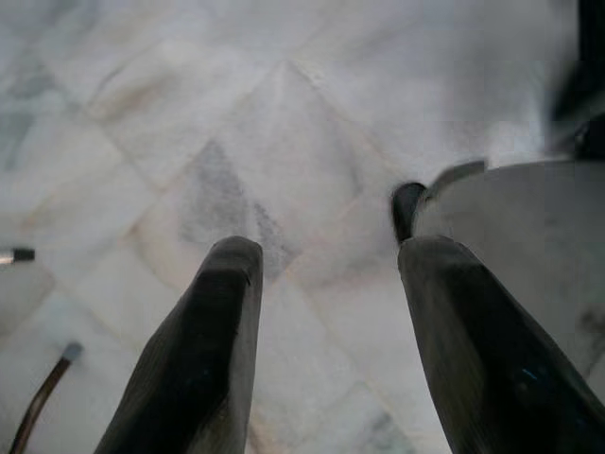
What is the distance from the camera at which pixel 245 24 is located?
0.59 meters

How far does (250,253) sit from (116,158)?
0.66m

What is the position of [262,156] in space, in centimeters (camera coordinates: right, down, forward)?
(-7.5, -12.3, 61.9)

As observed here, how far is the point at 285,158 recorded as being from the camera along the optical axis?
615 millimetres

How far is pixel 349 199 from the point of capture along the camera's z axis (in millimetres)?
611

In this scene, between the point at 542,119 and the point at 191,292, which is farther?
the point at 542,119

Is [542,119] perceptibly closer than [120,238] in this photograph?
Yes

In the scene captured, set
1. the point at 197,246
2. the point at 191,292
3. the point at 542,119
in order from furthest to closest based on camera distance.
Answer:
the point at 197,246
the point at 542,119
the point at 191,292

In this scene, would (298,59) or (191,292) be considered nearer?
(191,292)

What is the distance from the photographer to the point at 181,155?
63.5 centimetres

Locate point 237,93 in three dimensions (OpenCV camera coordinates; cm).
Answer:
(-11.4, -22.4, 60.9)

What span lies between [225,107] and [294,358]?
0.43m

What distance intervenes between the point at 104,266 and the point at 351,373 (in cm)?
47.3

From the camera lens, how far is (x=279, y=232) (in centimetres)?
63.2

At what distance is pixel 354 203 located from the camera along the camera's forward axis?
611 millimetres

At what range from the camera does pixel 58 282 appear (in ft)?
2.30

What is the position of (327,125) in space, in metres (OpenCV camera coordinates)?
(0.029, -0.169, 0.601)

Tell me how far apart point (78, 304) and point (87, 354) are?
3.84 inches

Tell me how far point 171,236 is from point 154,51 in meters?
0.30

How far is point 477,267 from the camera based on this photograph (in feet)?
0.28

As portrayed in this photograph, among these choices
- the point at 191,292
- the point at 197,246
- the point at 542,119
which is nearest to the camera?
the point at 191,292

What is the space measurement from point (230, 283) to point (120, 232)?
2.227 feet

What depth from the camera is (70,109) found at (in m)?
0.65
